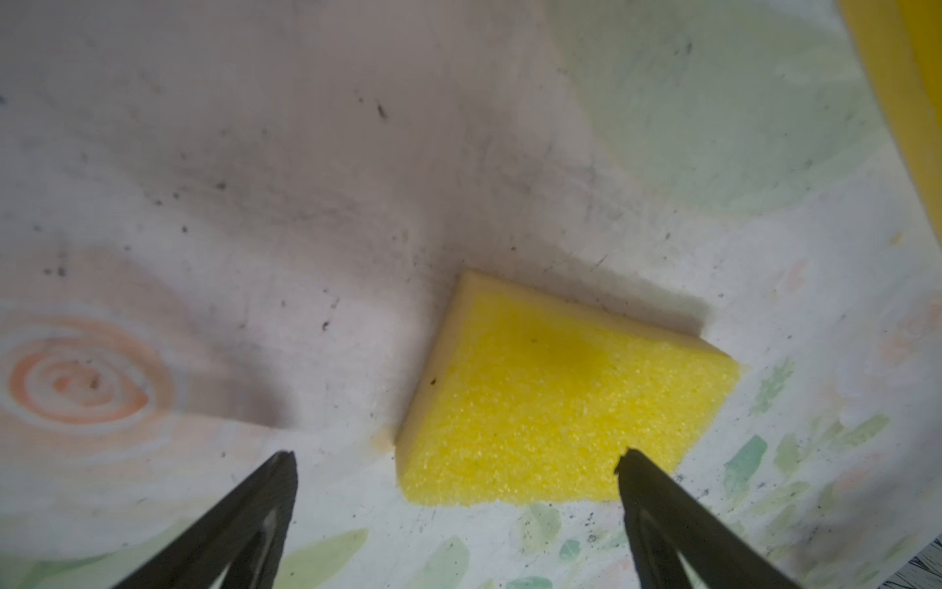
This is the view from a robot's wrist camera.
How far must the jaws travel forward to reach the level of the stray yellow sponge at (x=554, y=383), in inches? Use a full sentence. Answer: Along the gripper's pointing direction, the stray yellow sponge at (x=554, y=383) lies ahead of the fingertips by 0.6 in.
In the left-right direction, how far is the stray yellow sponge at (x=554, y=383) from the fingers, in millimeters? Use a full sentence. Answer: Measured sideways from the fingers, the position of the stray yellow sponge at (x=554, y=383) is 30 mm right.
